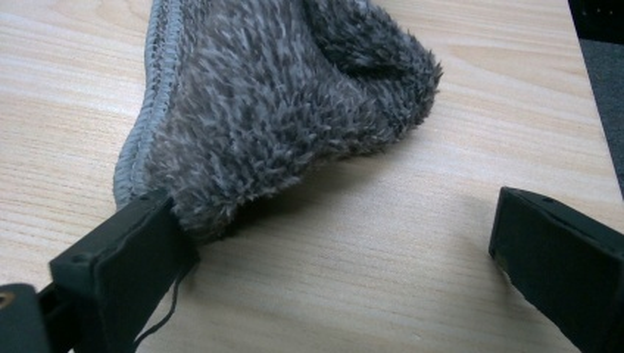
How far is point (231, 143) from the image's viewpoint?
0.217 ft

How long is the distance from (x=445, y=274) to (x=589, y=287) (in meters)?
0.04

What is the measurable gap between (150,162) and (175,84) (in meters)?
0.03

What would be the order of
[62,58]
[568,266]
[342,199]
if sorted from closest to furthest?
[568,266] → [342,199] → [62,58]

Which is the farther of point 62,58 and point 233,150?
point 62,58

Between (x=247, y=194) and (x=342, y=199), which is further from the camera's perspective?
(x=342, y=199)

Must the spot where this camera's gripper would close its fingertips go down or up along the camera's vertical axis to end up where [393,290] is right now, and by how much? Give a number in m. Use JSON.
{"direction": "down", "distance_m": 0.028}

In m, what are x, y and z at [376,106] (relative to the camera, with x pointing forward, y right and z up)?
(0.086, 0.017, 0.019)

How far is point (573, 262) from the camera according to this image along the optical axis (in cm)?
6.3

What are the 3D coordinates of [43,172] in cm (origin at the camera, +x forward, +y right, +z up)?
(11.1, -9.4, 0.1)

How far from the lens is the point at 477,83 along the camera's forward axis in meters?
0.13

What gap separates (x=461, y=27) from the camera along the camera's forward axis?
0.490 feet

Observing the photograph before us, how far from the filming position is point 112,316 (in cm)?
5.6

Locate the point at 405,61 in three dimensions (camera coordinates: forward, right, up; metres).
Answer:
(0.086, 0.025, 0.031)

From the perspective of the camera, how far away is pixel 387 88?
0.304 ft

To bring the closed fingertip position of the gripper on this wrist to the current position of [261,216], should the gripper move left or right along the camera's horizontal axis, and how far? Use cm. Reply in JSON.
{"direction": "left", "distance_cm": 2.5}

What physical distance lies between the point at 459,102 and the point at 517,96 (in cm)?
2.5

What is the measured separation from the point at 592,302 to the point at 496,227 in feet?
0.09

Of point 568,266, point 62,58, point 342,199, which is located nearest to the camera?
point 568,266

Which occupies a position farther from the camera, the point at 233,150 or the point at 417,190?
the point at 417,190

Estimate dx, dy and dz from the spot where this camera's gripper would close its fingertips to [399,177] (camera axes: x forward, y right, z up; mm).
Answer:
(0, 22, 6)

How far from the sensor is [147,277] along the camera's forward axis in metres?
0.07

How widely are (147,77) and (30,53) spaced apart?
0.07 m

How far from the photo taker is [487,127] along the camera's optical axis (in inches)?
4.85

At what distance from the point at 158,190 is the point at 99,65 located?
3.70 inches

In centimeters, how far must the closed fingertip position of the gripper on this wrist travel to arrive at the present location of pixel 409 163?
2.9

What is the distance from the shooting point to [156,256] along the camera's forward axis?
68 millimetres
